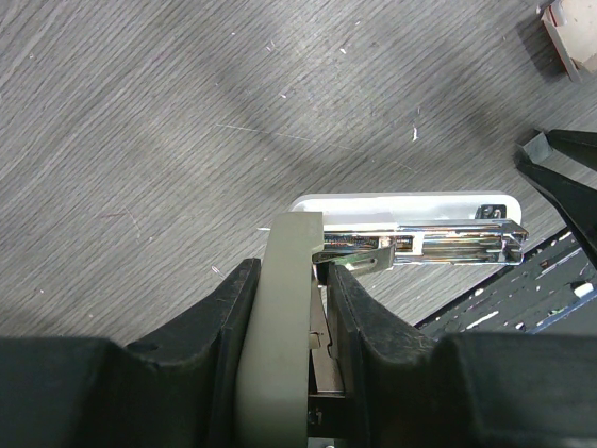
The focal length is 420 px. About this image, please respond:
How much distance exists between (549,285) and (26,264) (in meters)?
0.323

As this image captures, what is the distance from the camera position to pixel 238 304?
10.0 cm

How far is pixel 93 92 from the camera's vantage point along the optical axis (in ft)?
0.621

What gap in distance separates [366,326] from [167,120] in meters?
0.154

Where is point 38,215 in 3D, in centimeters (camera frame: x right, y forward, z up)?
(-13.4, 21.4, 0.4)

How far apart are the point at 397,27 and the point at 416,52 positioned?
0.051 feet

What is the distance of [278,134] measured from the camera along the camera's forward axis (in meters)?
0.209

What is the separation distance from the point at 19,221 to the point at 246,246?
0.388 ft

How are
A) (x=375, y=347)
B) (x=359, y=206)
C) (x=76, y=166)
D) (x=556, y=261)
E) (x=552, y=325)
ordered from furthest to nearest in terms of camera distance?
(x=552, y=325), (x=556, y=261), (x=76, y=166), (x=359, y=206), (x=375, y=347)

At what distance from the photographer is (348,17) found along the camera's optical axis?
0.187 m

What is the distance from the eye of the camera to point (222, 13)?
0.180 meters

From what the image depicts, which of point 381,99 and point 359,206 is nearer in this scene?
point 359,206

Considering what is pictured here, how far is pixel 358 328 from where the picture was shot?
8.6 cm

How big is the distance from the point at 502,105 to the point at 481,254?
91 mm

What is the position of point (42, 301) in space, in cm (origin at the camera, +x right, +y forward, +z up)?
(-14.8, 23.9, -4.5)

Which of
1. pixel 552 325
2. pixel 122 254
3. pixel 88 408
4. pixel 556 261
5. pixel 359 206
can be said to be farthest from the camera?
pixel 552 325

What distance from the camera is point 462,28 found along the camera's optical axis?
0.195m

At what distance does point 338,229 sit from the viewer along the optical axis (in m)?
0.165

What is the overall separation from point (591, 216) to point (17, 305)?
294mm

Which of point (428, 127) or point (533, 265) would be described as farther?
point (533, 265)

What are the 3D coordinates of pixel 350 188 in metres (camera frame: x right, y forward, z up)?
(0.028, 0.228, 0.019)

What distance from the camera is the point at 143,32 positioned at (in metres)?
0.180
